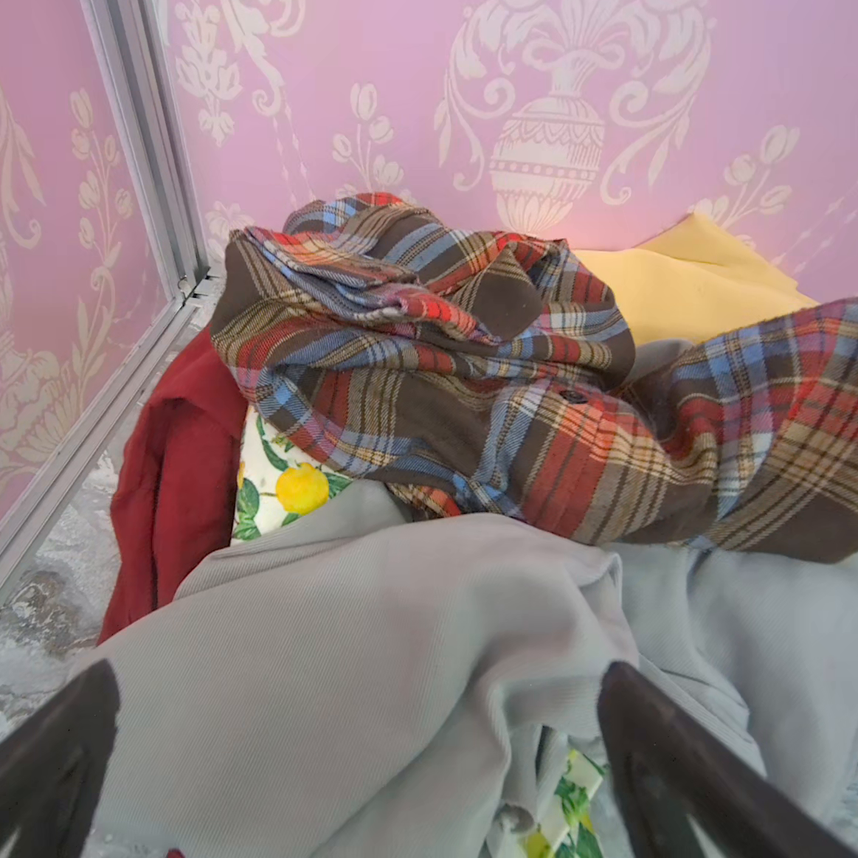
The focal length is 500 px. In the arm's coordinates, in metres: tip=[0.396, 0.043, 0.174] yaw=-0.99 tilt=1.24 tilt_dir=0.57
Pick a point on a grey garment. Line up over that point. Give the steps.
Grey garment: at (350, 684)
Where the gripper would land: (342, 790)
Gap right in the picture: about 0.003 m
Gap up in the picture: about 0.027 m
Picture right, in the arm's axes = (cos(yaw), sin(yaw)) = (cos(-0.99), sin(-0.99)) = (0.549, -0.836)
Picture up, in the arm's axes = (-sin(yaw), cos(yaw)) = (0.836, 0.549)
Move = gap right * picture right + gap up * picture up = 0.003 * (0.549, -0.836) + 0.027 * (0.836, 0.549) = (0.024, 0.012) m
Goal = tip + move = (0.396, 0.043) + (0.024, 0.012) = (0.420, 0.055) m
Distance to move = sqrt(0.024^2 + 0.012^2) = 0.027 m
Lined up before moving (within 0.02 m)? 0.027 >= 0.02, so no
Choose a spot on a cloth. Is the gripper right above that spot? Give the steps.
Cloth: at (429, 349)
Where the gripper would land: (342, 790)
Gap right in the picture: about 0.038 m
Gap up in the picture: about 0.147 m
Picture right, in the arm's axes = (cos(yaw), sin(yaw)) = (cos(-0.99), sin(-0.99)) = (0.549, -0.836)
Picture up, in the arm's axes = (-sin(yaw), cos(yaw)) = (0.836, 0.549)
Move = gap right * picture right + gap up * picture up = 0.038 * (0.549, -0.836) + 0.147 * (0.836, 0.549) = (0.144, 0.049) m
Goal = tip + move = (0.396, 0.043) + (0.144, 0.049) = (0.540, 0.092) m
Distance to move = sqrt(0.144^2 + 0.049^2) = 0.152 m
Lined up (within 0.02 m)? 0.152 >= 0.02, so no
